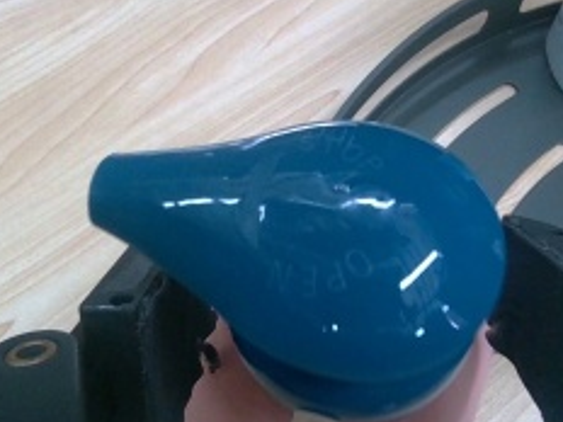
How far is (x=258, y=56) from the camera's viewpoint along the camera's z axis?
273mm

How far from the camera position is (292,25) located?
28.3 centimetres

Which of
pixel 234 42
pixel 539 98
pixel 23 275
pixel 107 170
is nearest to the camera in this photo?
pixel 107 170

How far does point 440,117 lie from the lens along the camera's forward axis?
0.25m

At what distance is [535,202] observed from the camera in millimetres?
224

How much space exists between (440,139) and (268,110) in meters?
0.08

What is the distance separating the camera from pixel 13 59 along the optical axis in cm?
28.2

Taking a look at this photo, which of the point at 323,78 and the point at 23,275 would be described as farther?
the point at 323,78

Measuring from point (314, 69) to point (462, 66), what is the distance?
7.3 cm

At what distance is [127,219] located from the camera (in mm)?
53

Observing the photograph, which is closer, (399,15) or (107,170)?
(107,170)

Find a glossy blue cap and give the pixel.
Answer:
(311,260)

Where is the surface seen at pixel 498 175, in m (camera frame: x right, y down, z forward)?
(0.097, -0.016, 0.231)

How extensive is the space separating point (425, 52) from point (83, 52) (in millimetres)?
175

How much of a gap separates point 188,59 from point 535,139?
17.4 centimetres

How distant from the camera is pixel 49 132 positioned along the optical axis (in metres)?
0.26

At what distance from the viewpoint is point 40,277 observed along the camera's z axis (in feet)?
0.72

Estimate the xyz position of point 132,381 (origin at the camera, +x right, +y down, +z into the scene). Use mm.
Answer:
(-21, 24, 73)
